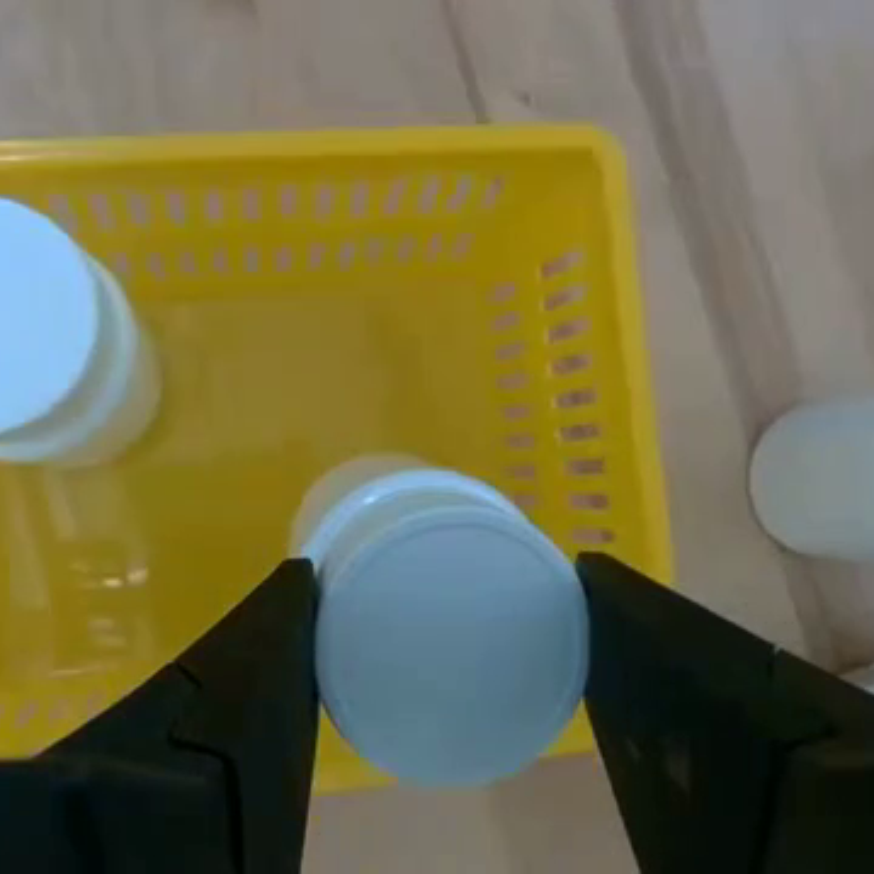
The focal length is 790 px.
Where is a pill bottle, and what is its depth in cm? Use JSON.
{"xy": [447, 630], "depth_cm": 9.8}
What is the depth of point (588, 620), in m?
0.094
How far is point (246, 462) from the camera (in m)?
0.185
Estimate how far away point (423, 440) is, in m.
0.192
